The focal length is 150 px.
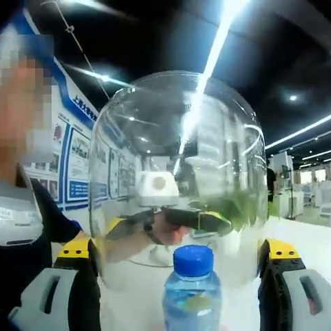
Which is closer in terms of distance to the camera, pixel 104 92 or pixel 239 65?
pixel 239 65

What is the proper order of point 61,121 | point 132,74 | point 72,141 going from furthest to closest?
1. point 132,74
2. point 72,141
3. point 61,121

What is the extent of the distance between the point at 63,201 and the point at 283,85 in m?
4.09

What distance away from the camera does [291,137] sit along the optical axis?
10.226ft

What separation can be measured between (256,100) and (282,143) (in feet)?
7.51

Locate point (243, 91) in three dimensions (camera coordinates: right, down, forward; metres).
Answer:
(1.477, -1.466, 2.271)

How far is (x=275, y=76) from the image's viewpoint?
163.5cm

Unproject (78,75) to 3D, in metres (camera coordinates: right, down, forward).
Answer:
(-1.478, -1.479, 1.747)

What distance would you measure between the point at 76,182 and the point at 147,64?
2.22 metres

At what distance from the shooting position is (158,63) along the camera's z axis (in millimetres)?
1966

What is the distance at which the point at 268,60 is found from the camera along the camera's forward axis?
1.39m

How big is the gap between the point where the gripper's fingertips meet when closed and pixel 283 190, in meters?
4.33

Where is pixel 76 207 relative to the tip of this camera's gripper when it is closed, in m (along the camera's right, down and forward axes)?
(-1.449, 0.582, 1.822)

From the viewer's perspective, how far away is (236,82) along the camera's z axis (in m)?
2.10

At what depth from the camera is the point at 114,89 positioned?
2522mm

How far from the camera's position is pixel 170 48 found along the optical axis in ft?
5.37

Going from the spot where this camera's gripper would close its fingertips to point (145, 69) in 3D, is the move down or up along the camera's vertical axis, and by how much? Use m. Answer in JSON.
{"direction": "up", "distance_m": 1.705}

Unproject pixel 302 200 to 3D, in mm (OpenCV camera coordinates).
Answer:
(3745, 945, 2601)

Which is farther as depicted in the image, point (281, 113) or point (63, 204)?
point (281, 113)

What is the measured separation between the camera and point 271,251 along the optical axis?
6.1 cm

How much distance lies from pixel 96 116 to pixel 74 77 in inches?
41.00

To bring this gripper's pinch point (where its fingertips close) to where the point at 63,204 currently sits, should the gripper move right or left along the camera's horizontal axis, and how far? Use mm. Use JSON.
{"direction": "left", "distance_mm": 1458}

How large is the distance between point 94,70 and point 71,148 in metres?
1.46

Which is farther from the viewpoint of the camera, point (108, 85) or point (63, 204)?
point (108, 85)

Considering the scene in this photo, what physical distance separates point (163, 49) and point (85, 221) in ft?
9.92

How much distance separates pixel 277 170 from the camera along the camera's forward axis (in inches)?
137.05

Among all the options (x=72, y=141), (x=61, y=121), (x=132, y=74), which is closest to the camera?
(x=61, y=121)
